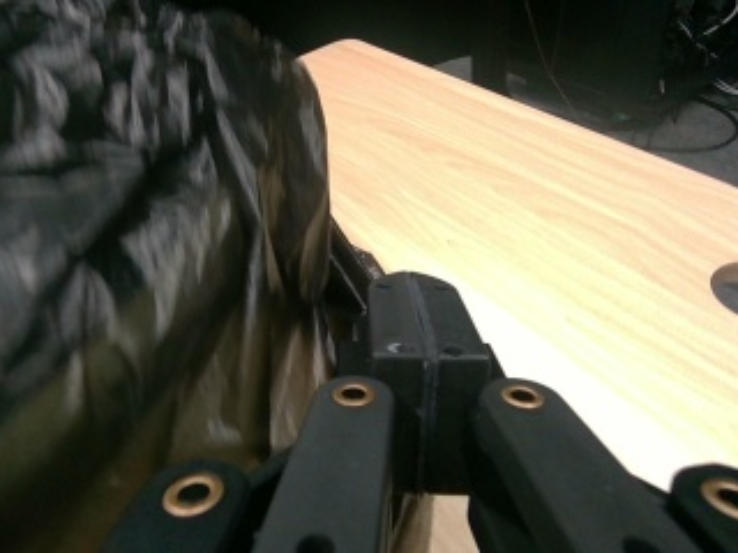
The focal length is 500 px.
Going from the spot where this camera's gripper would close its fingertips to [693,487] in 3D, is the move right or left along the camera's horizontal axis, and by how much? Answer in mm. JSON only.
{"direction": "right", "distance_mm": 31}

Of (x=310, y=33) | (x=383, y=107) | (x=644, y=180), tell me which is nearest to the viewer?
(x=644, y=180)

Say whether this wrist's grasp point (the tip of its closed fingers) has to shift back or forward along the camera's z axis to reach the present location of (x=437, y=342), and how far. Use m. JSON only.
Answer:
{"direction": "back", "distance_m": 0.029}

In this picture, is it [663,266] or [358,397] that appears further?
[663,266]

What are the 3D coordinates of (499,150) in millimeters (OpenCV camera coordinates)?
(111, -107, 429)

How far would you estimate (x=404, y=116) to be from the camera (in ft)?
1.616

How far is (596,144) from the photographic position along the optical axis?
0.417m

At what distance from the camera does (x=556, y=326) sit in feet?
0.975

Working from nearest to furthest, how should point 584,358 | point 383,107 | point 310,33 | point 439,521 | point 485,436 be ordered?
point 485,436 < point 439,521 < point 584,358 < point 383,107 < point 310,33

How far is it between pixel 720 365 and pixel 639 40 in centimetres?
137.3

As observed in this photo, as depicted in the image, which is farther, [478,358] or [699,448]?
[699,448]

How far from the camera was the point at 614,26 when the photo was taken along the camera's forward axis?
4.416 ft

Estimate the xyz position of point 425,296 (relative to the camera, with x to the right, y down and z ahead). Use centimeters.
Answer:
(1.2, 0.4, 10.5)

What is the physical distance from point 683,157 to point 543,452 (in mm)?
1661

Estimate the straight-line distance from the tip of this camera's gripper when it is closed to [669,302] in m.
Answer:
0.252

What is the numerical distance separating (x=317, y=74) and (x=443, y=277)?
364 mm

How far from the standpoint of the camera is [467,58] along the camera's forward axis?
155.6 centimetres

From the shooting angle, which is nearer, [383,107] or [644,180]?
[644,180]

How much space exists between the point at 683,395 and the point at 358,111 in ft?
1.251

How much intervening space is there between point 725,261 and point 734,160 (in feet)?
4.489

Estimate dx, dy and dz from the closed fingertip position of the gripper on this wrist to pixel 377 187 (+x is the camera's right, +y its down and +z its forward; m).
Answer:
(0.000, -0.080, 0.304)

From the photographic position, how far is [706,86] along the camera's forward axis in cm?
158.8

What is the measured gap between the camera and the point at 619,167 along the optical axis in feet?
1.286

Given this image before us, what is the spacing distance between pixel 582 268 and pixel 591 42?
1347mm

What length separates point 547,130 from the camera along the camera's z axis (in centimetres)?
44.1

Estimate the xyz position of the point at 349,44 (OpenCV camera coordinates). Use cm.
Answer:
(-2.5, -29.7, 63.9)

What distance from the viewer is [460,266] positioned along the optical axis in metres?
0.341
